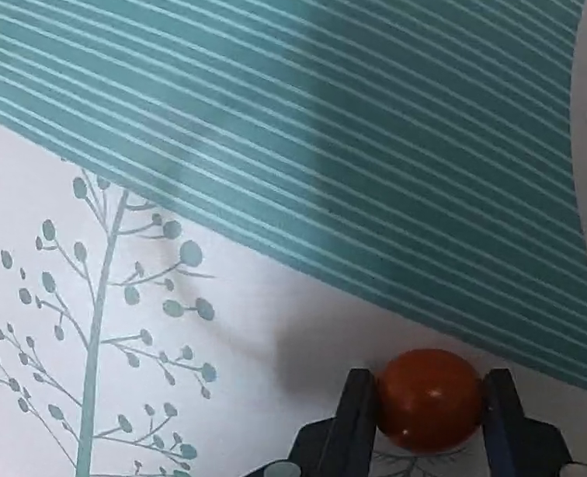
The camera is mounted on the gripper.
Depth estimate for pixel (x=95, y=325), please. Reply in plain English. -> The depth is 11.2 cm.
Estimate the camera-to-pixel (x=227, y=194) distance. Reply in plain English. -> 10.5 cm or so.
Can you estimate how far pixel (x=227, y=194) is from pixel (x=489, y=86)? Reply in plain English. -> 6.2 cm
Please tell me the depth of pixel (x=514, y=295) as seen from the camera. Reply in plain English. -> That's 10.2 cm.
